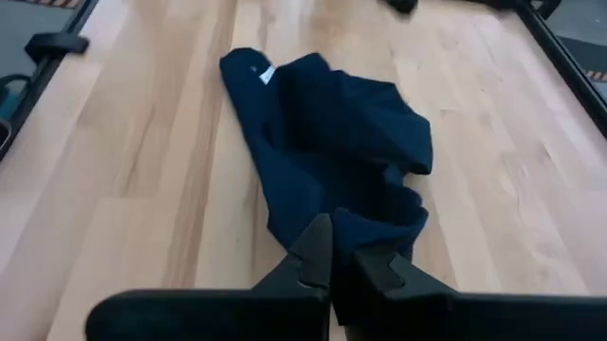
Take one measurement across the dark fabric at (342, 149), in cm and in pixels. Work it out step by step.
True size ≈ 19.8 cm
Opposite edges: (255, 162), (429, 137)
Size in pixels = √((429 - 255)² + (162 - 137)²) = 176 px
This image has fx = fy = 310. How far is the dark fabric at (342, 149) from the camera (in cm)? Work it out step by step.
Depth = focal length · true size / size in pixels = 310 · 19.8 / 176 = 34.9 cm
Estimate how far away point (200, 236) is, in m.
0.269
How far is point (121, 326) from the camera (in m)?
0.035
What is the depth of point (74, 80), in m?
0.336
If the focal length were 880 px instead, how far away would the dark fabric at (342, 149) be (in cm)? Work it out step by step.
Depth = focal length · true size / size in pixels = 880 · 19.8 / 176 = 99.0 cm
